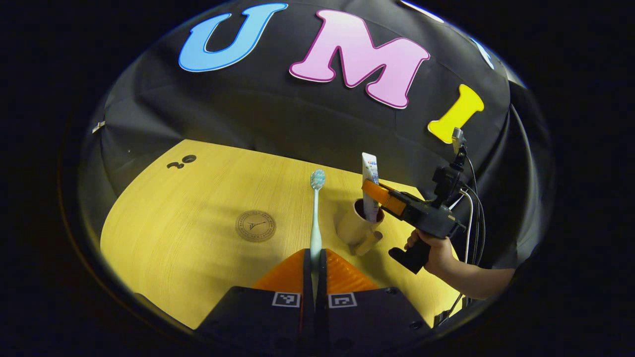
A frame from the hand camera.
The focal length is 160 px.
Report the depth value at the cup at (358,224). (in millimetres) 291 millimetres
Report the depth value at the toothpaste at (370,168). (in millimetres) 277 millimetres
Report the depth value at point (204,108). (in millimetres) 368 millimetres
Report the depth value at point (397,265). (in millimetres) 308 millimetres
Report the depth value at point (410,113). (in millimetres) 411 millimetres
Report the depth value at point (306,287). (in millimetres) 78 millimetres
